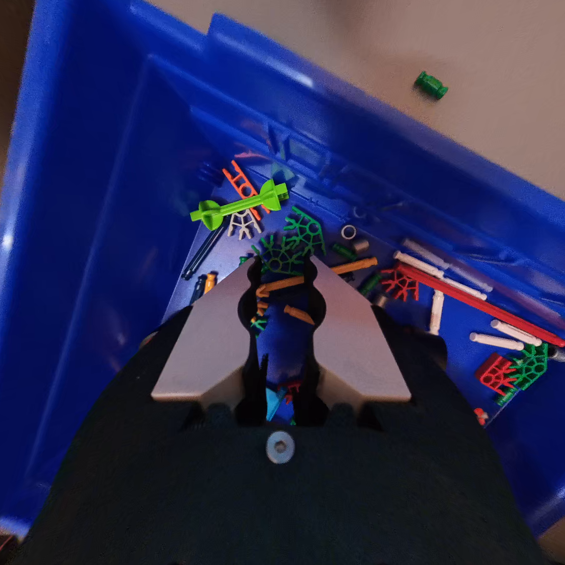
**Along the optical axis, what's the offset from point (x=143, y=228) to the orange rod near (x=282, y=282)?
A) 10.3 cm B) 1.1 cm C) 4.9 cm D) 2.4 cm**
C)

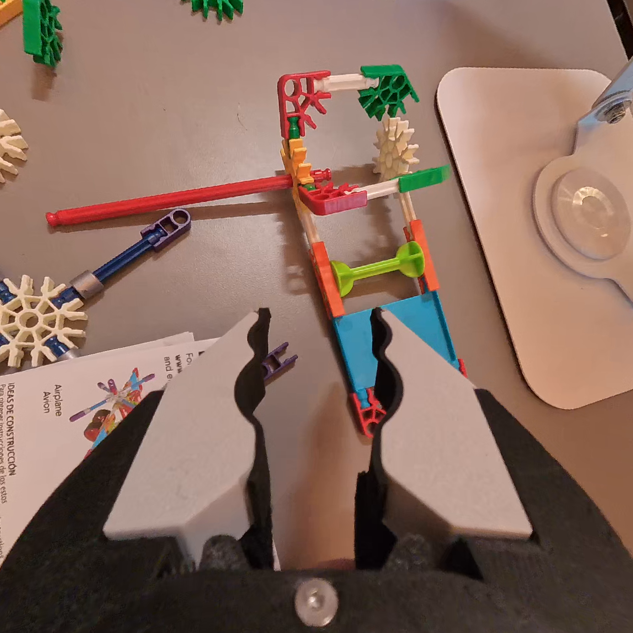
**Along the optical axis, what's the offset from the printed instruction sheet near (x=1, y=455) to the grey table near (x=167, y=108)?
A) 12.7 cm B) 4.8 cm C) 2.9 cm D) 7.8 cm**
D)

